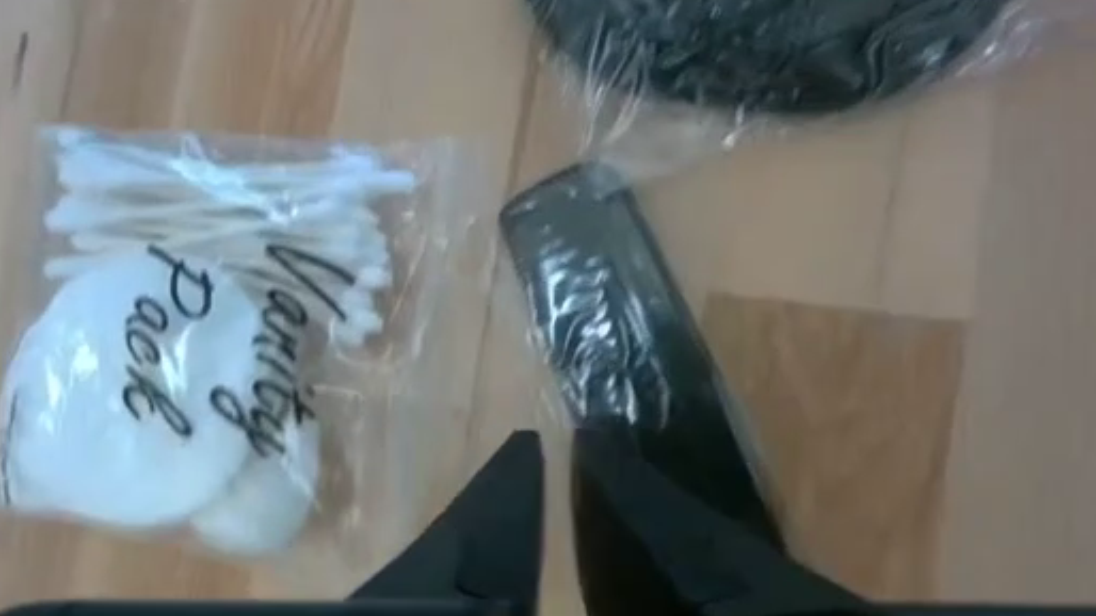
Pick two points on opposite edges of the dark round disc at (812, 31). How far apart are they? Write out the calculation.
Physical size ≈ 8.0 cm
Edges: (549, 31), (981, 31)
Size in the image = 981 - 549 = 432 px
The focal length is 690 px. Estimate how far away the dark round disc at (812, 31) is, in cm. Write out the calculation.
Distance = focal length · physical size / size in the image = 690 · 8.0 / 432 = 12.8 cm
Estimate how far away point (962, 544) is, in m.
0.12
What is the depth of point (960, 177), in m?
0.13
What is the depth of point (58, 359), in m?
0.14
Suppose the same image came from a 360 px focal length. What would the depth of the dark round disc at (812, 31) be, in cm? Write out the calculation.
Distance = focal length · physical size / size in the image = 360 · 8.0 / 432 = 6.7 cm
